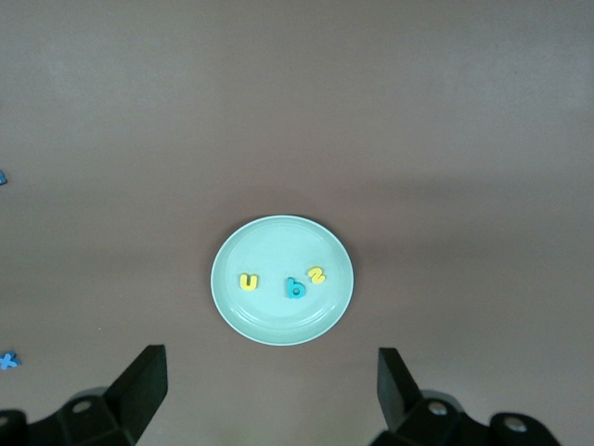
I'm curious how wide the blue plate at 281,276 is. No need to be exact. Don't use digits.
Twenty centimetres.

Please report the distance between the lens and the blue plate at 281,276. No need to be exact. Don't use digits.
Fifty-two centimetres.

